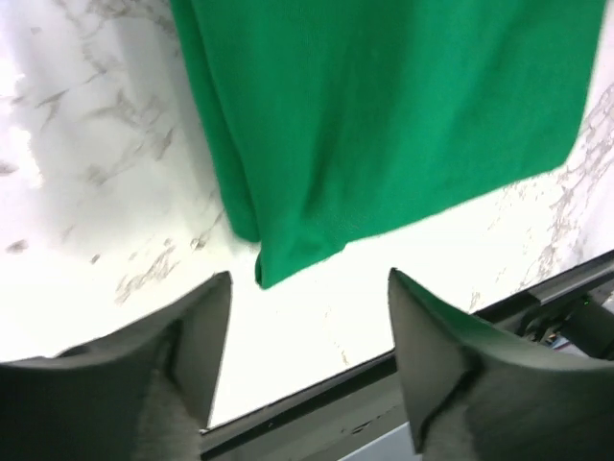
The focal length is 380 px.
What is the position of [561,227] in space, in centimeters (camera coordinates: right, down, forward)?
(24.6, -0.5, 36.8)

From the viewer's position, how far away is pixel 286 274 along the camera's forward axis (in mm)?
188

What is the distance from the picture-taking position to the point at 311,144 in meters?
0.147

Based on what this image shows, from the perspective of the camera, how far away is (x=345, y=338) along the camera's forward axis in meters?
0.292

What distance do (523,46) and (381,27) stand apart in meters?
0.081

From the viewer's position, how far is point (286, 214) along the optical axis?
0.159 meters

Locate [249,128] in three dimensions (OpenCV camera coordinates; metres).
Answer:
(-0.022, -0.036, 0.129)

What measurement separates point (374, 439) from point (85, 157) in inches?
16.42

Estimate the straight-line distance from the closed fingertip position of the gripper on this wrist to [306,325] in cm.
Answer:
11.9

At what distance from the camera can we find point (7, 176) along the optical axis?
0.132m

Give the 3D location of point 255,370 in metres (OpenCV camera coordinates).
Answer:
(-0.039, 0.096, 0.260)

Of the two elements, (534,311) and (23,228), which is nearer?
(23,228)

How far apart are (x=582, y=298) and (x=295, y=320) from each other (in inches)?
16.76

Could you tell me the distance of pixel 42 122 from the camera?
0.129 meters

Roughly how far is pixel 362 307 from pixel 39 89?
22.7cm

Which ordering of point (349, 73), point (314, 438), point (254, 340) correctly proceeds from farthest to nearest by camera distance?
point (314, 438), point (254, 340), point (349, 73)

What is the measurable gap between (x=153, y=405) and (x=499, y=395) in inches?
2.56

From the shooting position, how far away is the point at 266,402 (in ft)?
0.945

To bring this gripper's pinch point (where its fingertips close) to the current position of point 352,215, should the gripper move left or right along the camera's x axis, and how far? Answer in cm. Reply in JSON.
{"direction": "right", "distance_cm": 2.0}

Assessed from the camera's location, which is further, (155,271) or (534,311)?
(534,311)

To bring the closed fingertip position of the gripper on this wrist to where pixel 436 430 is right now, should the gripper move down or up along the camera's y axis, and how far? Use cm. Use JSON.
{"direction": "down", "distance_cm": 3.0}

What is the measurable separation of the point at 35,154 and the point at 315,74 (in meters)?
0.104

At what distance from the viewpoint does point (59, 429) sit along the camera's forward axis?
0.174 ft

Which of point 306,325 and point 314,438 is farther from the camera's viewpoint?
point 314,438

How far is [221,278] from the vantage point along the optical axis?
13.4 centimetres

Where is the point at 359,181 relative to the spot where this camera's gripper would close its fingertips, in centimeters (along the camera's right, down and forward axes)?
(2.2, -4.0, 1.4)

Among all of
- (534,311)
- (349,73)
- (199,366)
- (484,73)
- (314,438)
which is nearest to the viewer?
(199,366)
